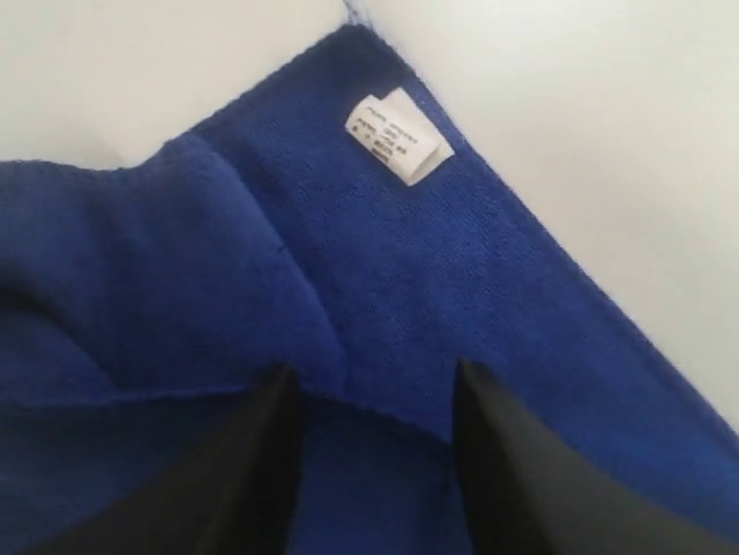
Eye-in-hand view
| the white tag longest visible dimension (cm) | 3 |
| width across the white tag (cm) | 2 |
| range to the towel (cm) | 14 |
